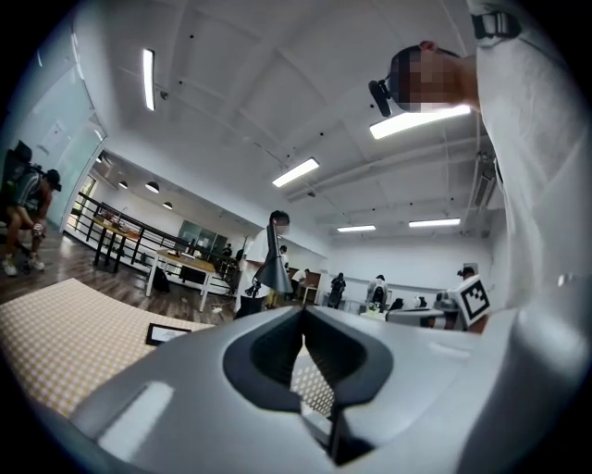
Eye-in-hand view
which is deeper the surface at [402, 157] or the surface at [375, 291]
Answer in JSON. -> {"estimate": "surface at [375, 291]"}
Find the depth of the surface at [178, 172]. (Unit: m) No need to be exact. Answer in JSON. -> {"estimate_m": 2.6}
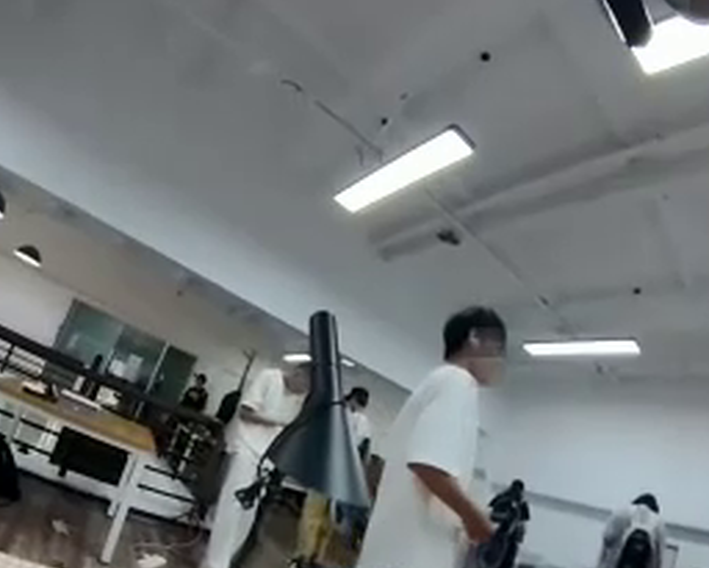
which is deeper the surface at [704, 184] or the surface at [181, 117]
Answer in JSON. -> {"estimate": "surface at [181, 117]"}
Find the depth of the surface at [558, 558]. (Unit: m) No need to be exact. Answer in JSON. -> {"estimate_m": 3.7}
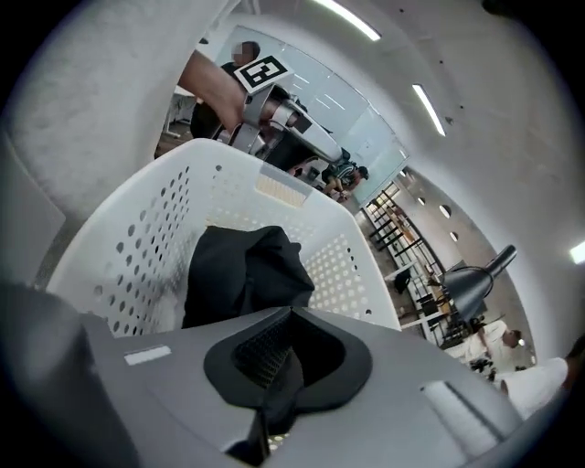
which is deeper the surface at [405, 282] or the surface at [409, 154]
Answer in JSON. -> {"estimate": "surface at [409, 154]"}
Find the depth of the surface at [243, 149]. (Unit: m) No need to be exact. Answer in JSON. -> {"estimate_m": 0.2}
